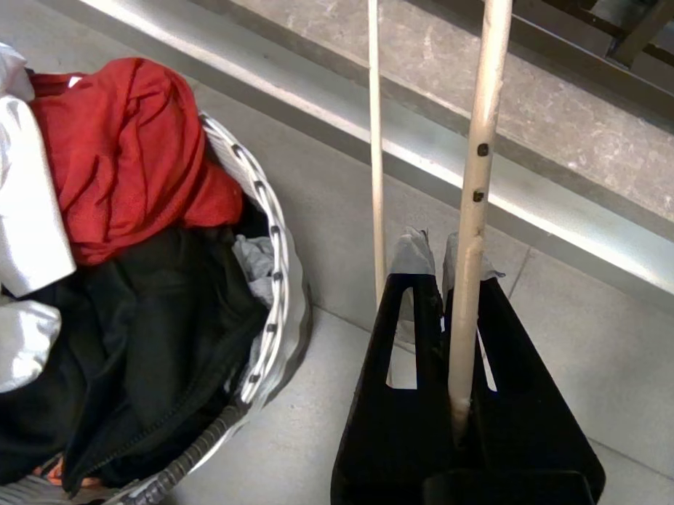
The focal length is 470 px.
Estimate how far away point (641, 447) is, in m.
0.69
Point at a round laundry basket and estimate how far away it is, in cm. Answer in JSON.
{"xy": [261, 386], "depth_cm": 33.5}
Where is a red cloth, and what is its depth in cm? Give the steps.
Position in the image: (138, 180)
Opposite edges: (111, 62), (159, 230)
Span in the image = √((159 - 111)² + (230 - 62)²) = 175 px
Real span ≈ 12.5 cm
Depth = focal length × real span / span in the image = 470 × 12.5 / 175 = 33.6 cm
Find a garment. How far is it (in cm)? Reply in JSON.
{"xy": [164, 317], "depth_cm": 34.6}
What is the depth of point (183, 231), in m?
0.39
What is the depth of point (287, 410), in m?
0.69
